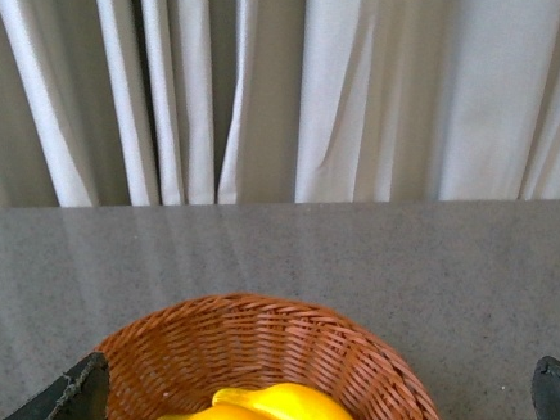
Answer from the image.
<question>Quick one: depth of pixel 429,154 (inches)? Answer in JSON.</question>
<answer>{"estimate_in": 25.9}</answer>
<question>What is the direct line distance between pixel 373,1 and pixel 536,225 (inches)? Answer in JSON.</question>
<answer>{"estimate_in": 12.6}</answer>
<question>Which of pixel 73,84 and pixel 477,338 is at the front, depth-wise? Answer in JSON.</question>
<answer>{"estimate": "pixel 477,338"}</answer>
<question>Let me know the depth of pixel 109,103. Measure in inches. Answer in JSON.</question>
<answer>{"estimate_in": 24.9}</answer>
